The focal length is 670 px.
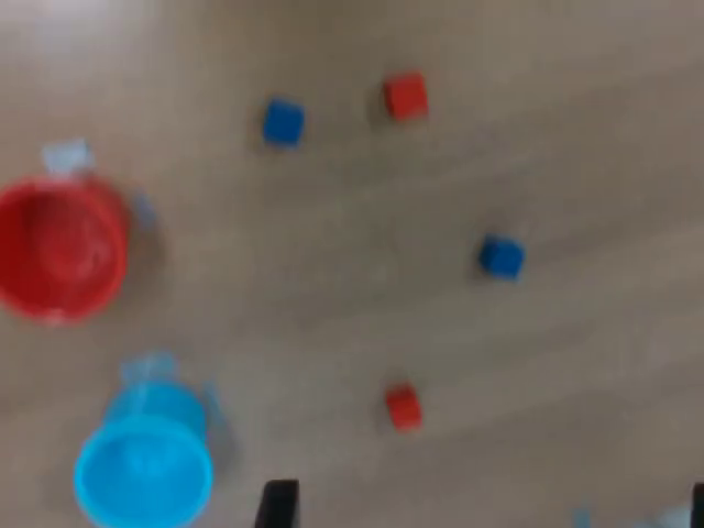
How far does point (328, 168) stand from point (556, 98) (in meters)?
0.192

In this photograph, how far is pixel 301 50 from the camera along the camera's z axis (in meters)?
0.500

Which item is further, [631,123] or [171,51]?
[631,123]

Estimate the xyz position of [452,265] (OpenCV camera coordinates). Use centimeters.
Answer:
(8.8, 0.0, 57.9)

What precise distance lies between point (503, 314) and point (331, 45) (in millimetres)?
275

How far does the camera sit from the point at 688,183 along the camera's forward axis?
0.588 m

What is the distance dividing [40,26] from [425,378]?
41.4 centimetres

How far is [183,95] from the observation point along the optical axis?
49.7 cm

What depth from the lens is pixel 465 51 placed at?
51.9 cm

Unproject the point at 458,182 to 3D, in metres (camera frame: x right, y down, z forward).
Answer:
(0.088, -0.069, 0.554)

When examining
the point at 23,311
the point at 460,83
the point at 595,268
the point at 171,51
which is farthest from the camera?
the point at 595,268

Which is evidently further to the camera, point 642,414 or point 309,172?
point 642,414

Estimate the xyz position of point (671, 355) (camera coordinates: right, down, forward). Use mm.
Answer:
(305, 85, 646)

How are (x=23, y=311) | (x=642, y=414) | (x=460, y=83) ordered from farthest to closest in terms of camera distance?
(x=642, y=414) > (x=460, y=83) > (x=23, y=311)

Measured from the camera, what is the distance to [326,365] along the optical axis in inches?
23.27

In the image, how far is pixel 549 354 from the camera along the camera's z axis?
624 mm

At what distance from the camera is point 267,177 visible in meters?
0.528

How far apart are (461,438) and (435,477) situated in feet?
0.158

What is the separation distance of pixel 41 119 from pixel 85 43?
63 mm

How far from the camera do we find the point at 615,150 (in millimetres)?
567

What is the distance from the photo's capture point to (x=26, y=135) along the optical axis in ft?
1.608

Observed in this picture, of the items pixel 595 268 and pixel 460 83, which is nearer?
pixel 460 83

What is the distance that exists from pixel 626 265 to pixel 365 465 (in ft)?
0.983
